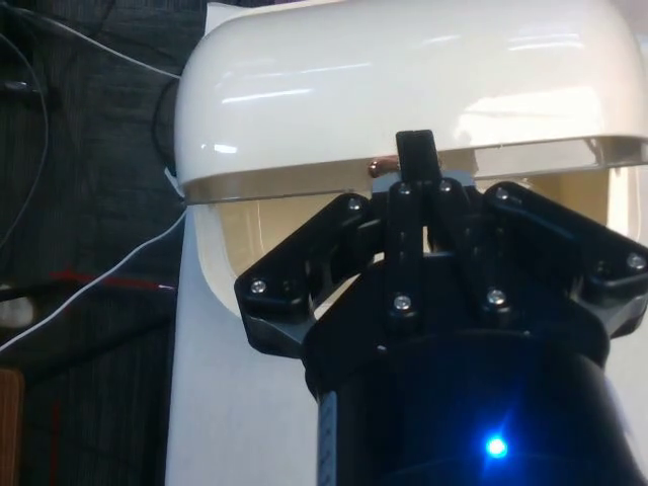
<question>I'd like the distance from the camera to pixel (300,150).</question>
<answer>About 37.7 cm</answer>
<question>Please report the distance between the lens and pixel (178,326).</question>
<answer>About 67.6 cm</answer>
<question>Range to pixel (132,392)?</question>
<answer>About 153.7 cm</answer>
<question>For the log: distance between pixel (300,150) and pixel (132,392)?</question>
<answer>About 131.4 cm</answer>
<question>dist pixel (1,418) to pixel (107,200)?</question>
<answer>About 89.0 cm</answer>
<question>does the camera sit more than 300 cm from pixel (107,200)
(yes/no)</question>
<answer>No</answer>
